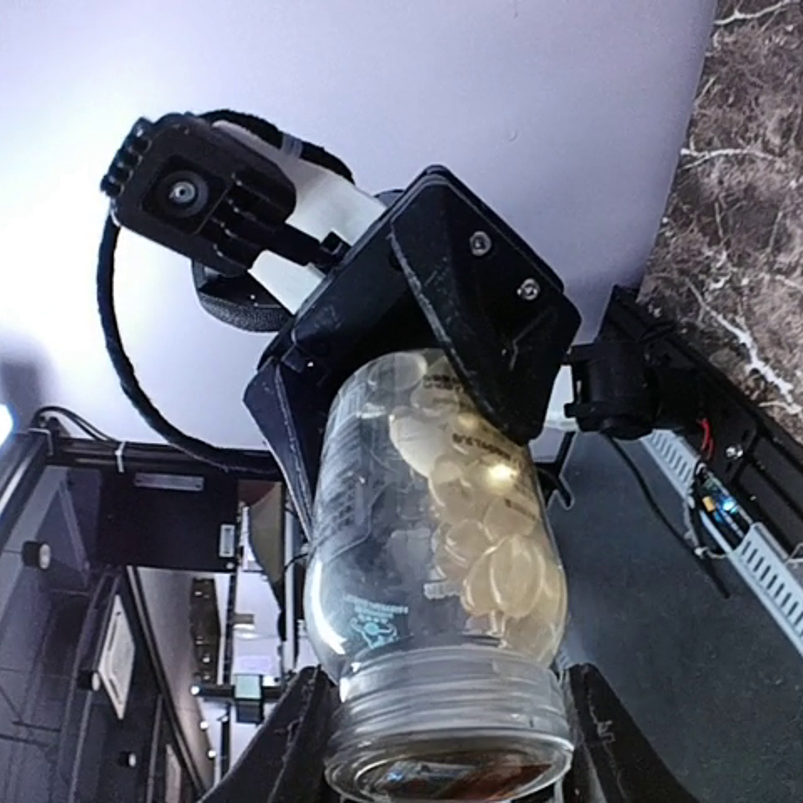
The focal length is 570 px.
How much more must the gripper move forward for its fingers to be level with the bottle? (Unit: centimetres) Just the number. -> 0.5
how much up/down does the arm need to go, in the gripper frame, to face the bottle straight on
(Unit: centimetres) -> up: 2.4
